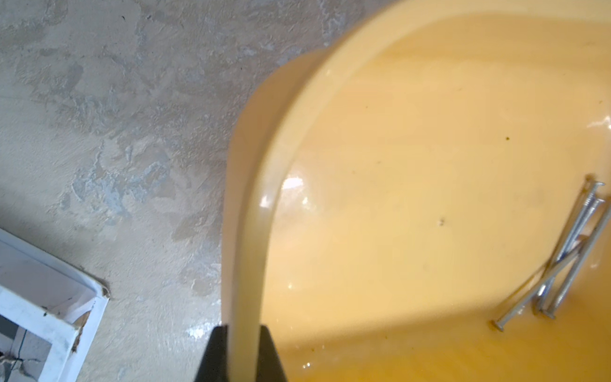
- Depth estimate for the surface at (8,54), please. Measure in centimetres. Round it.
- 17 cm
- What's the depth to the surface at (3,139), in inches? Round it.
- 7 in
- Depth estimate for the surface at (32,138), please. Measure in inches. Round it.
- 7 in
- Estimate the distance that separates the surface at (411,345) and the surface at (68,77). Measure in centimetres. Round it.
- 25 cm
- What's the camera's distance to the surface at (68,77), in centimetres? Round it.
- 17 cm
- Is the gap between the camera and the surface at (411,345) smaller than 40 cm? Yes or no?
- yes
